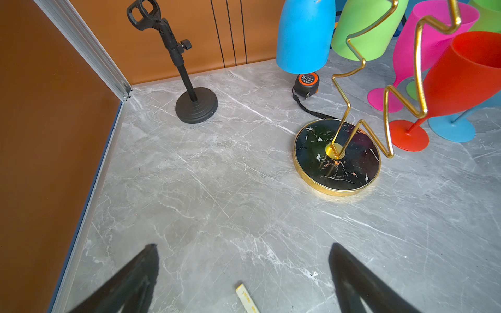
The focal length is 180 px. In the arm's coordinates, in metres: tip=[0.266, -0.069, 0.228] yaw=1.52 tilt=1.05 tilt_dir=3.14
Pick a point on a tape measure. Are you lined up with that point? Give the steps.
Tape measure: at (306, 83)
Spot straight below the gripper: (257, 269)
Offset right in the picture ≈ 0.133 m
Offset up in the picture ≈ 0.351 m
Picture right, in the arm's axes = (cos(yaw), sin(yaw)) = (cos(1.52), sin(1.52)) = (0.051, 0.999)
Picture up, in the arm's axes = (-sin(yaw), cos(yaw)) = (-0.999, 0.051)
Move = offset right × picture right + offset up × picture up = 0.133 × (0.051, 0.999) + 0.351 × (-0.999, 0.051) = (-0.344, 0.151) m
New position = tip + move = (0.266, -0.069) + (-0.344, 0.151) = (-0.078, 0.082) m
Length of the move = √((-0.344)² + 0.151²) = 0.376 m
Lined up (within 0.02 m)? 0.376 ≥ 0.02, so no
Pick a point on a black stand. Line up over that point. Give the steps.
Black stand: at (197, 102)
Spot straight below the gripper: (257, 269)
Offset right in the picture ≈ -0.137 m
Offset up in the picture ≈ 0.335 m
Picture right, in the arm's axes = (cos(yaw), sin(yaw)) = (cos(1.52), sin(1.52)) = (0.051, 0.999)
Picture up, in the arm's axes = (-sin(yaw), cos(yaw)) = (-0.999, 0.051)
Move = offset right × picture right + offset up × picture up = -0.137 × (0.051, 0.999) + 0.335 × (-0.999, 0.051) = (-0.342, -0.120) m
New position = tip + move = (0.266, -0.069) + (-0.342, -0.120) = (-0.076, -0.189) m
Length of the move = √((-0.342)² + (-0.120)²) = 0.362 m
Lined up to begin with (within 0.02 m)? 0.362 ≥ 0.02, so no
